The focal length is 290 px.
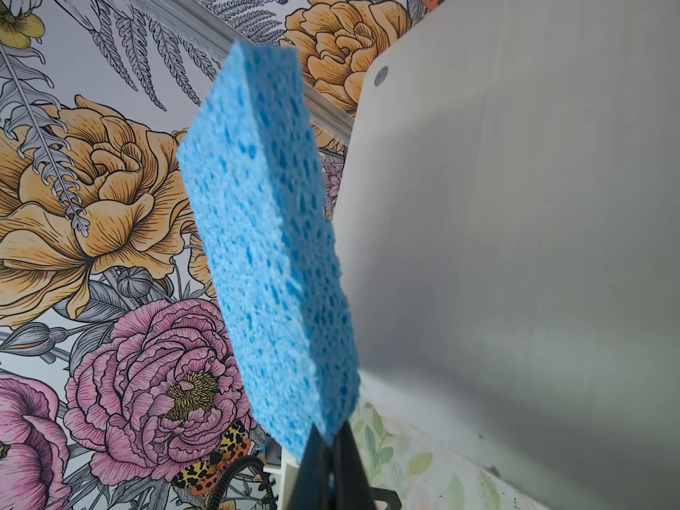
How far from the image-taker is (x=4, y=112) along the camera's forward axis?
0.373 meters

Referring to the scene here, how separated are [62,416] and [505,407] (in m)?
0.625

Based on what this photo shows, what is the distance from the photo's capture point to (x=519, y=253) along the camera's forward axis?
0.307 feet

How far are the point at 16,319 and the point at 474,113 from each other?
0.601 metres

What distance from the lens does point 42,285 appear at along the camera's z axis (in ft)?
1.319

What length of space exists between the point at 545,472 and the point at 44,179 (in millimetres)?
594

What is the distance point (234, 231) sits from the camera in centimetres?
8.9

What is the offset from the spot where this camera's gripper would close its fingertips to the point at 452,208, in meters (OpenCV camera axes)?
(0.048, -0.072, 0.025)

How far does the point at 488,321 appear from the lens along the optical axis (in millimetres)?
95

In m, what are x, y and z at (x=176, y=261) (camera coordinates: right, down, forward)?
(-0.292, 0.011, 0.497)

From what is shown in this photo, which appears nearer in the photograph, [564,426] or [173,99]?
[564,426]

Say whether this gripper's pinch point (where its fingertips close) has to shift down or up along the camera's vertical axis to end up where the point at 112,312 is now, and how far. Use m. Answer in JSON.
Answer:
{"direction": "down", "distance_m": 0.034}

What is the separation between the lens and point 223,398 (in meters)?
0.562

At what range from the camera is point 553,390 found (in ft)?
0.255

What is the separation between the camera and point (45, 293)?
1.328ft

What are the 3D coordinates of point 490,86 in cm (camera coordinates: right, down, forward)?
(6.0, -6.3, 12.0)

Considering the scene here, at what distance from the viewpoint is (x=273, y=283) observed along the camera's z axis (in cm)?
8.0

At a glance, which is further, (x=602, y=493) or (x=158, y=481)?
(x=158, y=481)

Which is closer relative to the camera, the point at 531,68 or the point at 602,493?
the point at 602,493

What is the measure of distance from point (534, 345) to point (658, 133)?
5.9cm

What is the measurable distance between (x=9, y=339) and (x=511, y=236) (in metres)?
0.615

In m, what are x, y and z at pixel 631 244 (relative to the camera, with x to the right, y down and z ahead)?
(0.073, -0.002, 0.074)

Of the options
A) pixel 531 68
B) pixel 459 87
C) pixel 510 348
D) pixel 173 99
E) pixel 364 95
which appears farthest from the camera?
pixel 173 99

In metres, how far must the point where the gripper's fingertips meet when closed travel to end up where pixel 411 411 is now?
0.033

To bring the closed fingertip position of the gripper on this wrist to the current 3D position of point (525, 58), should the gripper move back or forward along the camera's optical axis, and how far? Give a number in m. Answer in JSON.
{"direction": "forward", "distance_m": 0.019}

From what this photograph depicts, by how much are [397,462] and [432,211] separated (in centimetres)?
50.6

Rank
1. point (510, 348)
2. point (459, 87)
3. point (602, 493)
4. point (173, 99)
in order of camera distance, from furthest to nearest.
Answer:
point (173, 99) → point (459, 87) → point (510, 348) → point (602, 493)
